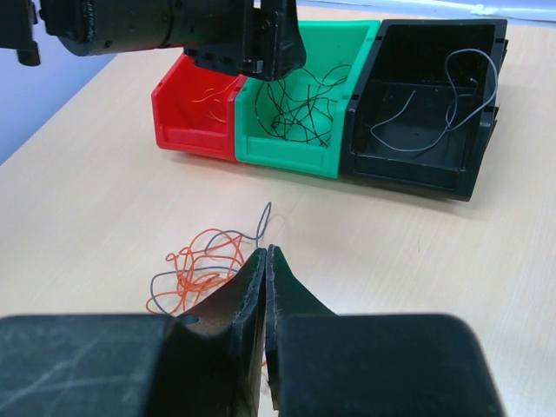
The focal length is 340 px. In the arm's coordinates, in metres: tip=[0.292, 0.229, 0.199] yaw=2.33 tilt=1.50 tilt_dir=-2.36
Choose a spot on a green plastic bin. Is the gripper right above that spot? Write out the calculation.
Green plastic bin: at (339, 45)
Where the gripper would land: (329, 352)
Gap right in the image ≈ 0.052 m
Gap up in the image ≈ 0.330 m
Image right, in the arm's axes = (cos(yaw), sin(yaw)) = (cos(2.33), sin(2.33)) = (-0.688, 0.725)
Image up, in the arm's axes = (-sin(yaw), cos(yaw)) = (-0.725, -0.688)
Move = gap right × image right + gap up × image up = 0.052 × (-0.688, 0.725) + 0.330 × (-0.725, -0.688) = (-0.275, -0.189) m
Goal = tip + move = (0.292, 0.229) + (-0.275, -0.189) = (0.017, 0.040) m
Distance to move = √((-0.275)² + (-0.189)²) = 0.334 m
Lined up (within 0.02 m)? 0.334 ≥ 0.02, so no
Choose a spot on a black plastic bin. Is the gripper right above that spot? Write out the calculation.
Black plastic bin: at (410, 51)
Where the gripper would land: (329, 352)
Gap right in the image ≈ 0.127 m
Gap up in the image ≈ 0.295 m
Image right, in the arm's axes = (cos(yaw), sin(yaw)) = (cos(2.33), sin(2.33)) = (-0.688, 0.725)
Image up, in the arm's axes = (-sin(yaw), cos(yaw)) = (-0.725, -0.688)
Move = gap right × image right + gap up × image up = 0.127 × (-0.688, 0.725) + 0.295 × (-0.725, -0.688) = (-0.301, -0.111) m
Goal = tip + move = (0.292, 0.229) + (-0.301, -0.111) = (-0.009, 0.118) m
Distance to move = √((-0.301)² + (-0.111)²) = 0.321 m
Lined up (within 0.02 m)? 0.321 ≥ 0.02, so no
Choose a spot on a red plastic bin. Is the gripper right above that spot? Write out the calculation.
Red plastic bin: at (194, 99)
Where the gripper would land: (329, 352)
Gap right in the image ≈ -0.140 m
Gap up in the image ≈ 0.308 m
Image right, in the arm's axes = (cos(yaw), sin(yaw)) = (cos(2.33), sin(2.33)) = (-0.688, 0.725)
Image up, in the arm's axes = (-sin(yaw), cos(yaw)) = (-0.725, -0.688)
Move = gap right × image right + gap up × image up = -0.140 × (-0.688, 0.725) + 0.308 × (-0.725, -0.688) = (-0.127, -0.313) m
Goal = tip + move = (0.292, 0.229) + (-0.127, -0.313) = (0.165, -0.084) m
Distance to move = √((-0.127)² + (-0.313)²) = 0.338 m
Lined up (within 0.02 m)? 0.338 ≥ 0.02, so no
